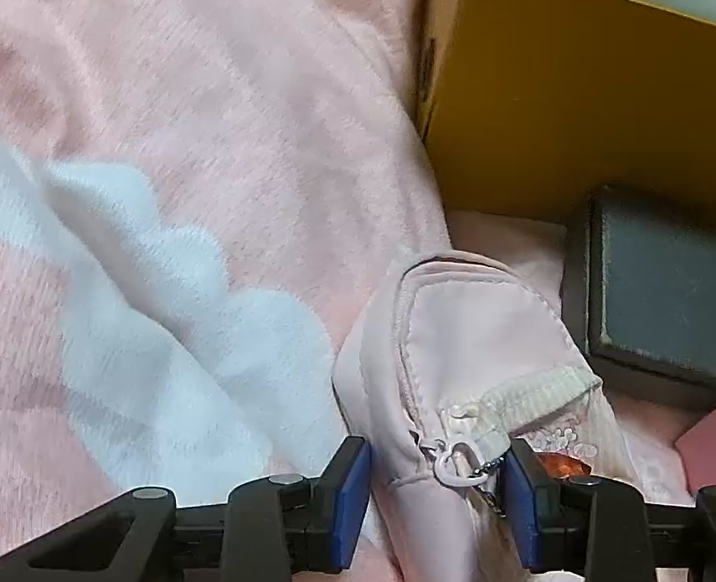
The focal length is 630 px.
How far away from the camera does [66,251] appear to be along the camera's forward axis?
13.3 cm

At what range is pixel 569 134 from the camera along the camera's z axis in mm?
222

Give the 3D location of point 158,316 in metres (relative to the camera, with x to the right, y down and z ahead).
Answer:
(-0.052, 0.006, 0.155)

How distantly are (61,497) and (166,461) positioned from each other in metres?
0.029

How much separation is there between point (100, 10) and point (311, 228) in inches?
4.08

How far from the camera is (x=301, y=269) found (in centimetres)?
17.5

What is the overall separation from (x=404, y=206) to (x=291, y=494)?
12.9cm

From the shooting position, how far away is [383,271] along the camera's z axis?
7.61 inches

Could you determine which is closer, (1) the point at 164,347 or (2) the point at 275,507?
(2) the point at 275,507

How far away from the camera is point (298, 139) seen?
191 millimetres

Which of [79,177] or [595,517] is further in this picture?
[79,177]

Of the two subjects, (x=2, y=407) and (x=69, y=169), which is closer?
(x=2, y=407)

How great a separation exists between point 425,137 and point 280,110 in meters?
0.067

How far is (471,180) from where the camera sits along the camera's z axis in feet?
0.823

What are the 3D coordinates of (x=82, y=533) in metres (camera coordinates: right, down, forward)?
(-0.042, 0.035, 0.083)

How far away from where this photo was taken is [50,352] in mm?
116

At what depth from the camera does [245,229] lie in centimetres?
17.0

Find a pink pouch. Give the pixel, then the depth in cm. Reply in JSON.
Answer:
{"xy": [474, 351], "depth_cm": 16.9}
